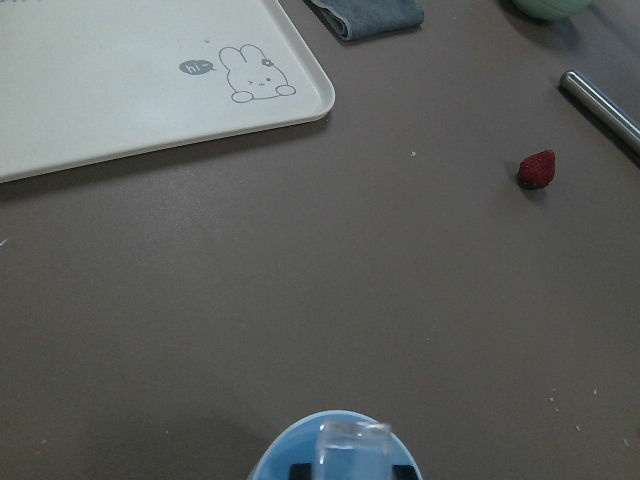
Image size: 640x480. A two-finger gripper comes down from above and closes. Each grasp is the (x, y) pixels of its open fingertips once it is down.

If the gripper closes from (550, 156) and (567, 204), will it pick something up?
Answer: No

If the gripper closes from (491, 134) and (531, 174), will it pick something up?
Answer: No

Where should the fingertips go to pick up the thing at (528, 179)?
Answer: [[511, 155], [552, 196]]

